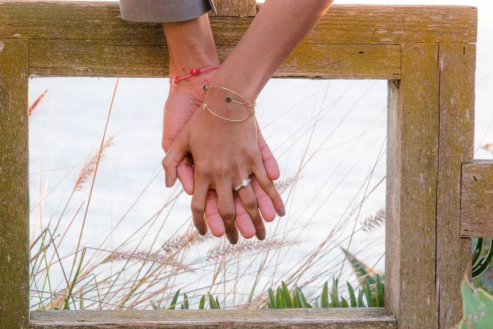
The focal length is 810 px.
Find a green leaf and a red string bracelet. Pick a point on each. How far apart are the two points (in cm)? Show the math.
Green leaf: at (74, 281), depth ≈ 128.1 cm
Red string bracelet: at (191, 74), depth ≈ 106.3 cm
Gap across the image ≈ 36.4 cm
Depth gap = 128.1 − 106.3 = 21.8 cm
Distance = √(gap across the image² + depth gap²) = √(36.4² + 21.8²) = 42.4 cm
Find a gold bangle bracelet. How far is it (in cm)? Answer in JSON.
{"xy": [229, 97], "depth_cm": 100.7}
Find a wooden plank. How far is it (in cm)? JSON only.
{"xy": [157, 60], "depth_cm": 108.8}
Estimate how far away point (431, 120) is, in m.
1.106
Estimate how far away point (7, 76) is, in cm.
107.2
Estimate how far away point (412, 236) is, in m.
1.116
